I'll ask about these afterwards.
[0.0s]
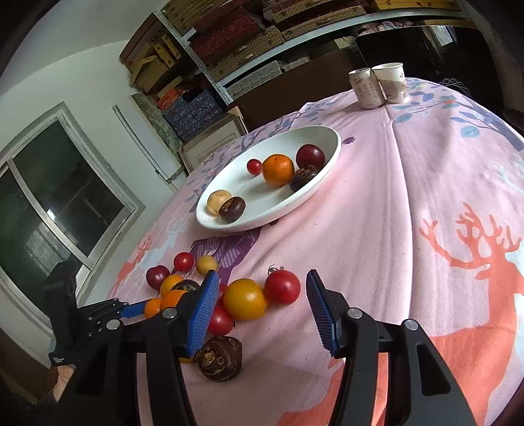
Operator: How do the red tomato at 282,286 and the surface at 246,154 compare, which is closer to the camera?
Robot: red tomato at 282,286
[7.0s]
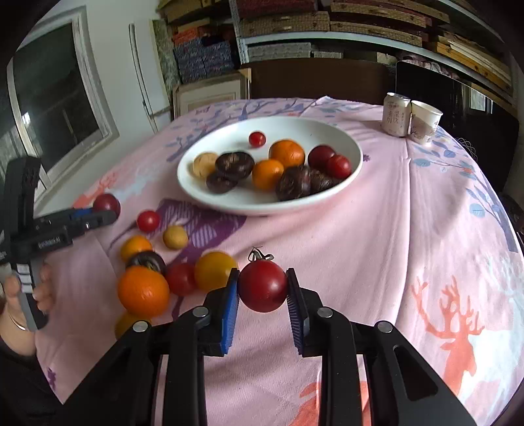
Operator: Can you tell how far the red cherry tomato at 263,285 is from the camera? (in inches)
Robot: 4.0
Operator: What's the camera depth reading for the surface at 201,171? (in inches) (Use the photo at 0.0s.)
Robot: 26.2
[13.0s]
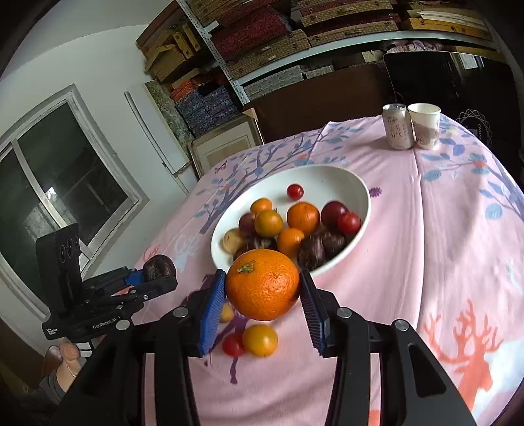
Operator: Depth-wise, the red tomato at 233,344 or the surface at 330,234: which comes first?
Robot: red tomato at 233,344
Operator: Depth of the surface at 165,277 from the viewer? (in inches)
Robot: 7.4
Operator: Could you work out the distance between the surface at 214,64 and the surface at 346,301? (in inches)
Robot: 76.6
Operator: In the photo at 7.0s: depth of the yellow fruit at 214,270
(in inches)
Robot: 5.7
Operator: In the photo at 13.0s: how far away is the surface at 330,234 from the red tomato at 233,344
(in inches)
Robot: 6.5
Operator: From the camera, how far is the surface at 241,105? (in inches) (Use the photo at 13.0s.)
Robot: 48.6
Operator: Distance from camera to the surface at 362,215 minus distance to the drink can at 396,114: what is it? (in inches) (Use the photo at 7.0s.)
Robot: -3.9
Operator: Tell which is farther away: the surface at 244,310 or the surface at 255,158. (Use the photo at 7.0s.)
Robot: surface at 255,158
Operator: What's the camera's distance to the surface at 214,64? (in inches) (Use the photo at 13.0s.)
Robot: 52.6
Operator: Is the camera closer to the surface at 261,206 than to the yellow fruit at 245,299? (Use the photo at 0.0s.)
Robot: no
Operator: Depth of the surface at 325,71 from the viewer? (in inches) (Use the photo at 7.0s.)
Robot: 33.4
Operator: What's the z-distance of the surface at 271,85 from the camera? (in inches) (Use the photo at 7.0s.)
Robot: 40.0
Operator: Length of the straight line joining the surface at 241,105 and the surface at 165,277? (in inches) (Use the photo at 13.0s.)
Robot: 53.9
